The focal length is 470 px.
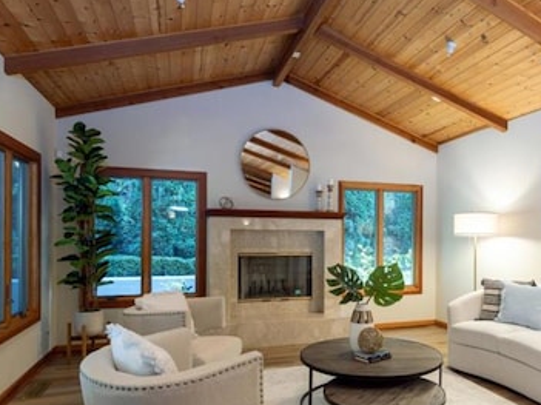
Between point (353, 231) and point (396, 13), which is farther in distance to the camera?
point (353, 231)

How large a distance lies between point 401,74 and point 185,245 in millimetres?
3132

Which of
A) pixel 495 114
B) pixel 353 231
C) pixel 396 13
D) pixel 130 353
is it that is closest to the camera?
pixel 130 353

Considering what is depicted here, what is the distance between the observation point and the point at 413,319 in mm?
6279

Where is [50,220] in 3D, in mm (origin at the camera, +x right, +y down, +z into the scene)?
(-2241, 206, 5341)

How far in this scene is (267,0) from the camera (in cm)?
392

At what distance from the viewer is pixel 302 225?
19.1 ft

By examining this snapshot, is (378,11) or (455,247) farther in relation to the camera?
(455,247)

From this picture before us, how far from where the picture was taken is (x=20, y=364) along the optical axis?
4324 millimetres

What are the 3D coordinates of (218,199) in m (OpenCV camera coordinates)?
(-0.59, -0.03, 5.83)

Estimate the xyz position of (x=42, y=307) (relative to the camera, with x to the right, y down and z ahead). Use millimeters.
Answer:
(-2200, 1047, 5035)

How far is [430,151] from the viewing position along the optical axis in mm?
6462

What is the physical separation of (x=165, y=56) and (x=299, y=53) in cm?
138

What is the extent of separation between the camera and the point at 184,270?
18.8 feet

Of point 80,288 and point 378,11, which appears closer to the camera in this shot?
point 378,11

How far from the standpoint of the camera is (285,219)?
576cm

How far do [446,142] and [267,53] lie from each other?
2751 mm

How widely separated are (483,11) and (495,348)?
2.75 m

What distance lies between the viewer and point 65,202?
5.47m

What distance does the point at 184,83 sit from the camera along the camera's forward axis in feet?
18.6

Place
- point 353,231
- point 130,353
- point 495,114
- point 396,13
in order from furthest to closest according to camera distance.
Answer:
1. point 353,231
2. point 495,114
3. point 396,13
4. point 130,353

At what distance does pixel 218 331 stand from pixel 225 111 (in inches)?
108

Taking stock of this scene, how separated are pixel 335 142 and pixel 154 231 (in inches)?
98.1
